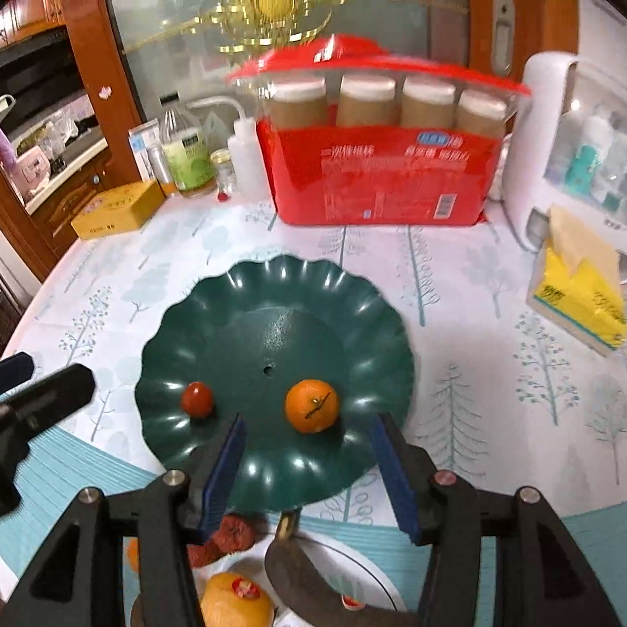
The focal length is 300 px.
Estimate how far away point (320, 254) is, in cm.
34.5
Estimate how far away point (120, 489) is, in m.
0.213
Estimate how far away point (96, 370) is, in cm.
28.6
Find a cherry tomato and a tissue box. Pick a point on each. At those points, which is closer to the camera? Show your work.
Cherry tomato: pixel (198, 398), depth ≈ 23.0 cm
Tissue box: pixel (115, 210), depth ≈ 40.4 cm
Depths: 23.0 < 40.4
Closer: cherry tomato
